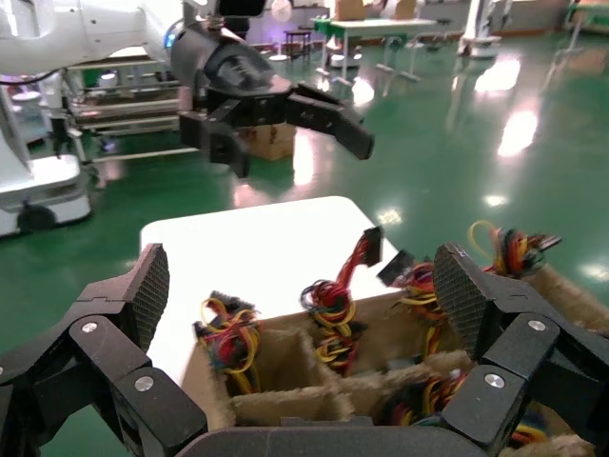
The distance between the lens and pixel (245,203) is 221.6 cm.
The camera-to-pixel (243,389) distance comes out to 36.3 cm.
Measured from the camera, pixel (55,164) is 188.0 cm away.
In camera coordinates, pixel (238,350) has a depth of 34.9 cm.
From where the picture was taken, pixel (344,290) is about 38.5 cm away.
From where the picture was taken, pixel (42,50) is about 49.2 cm away.
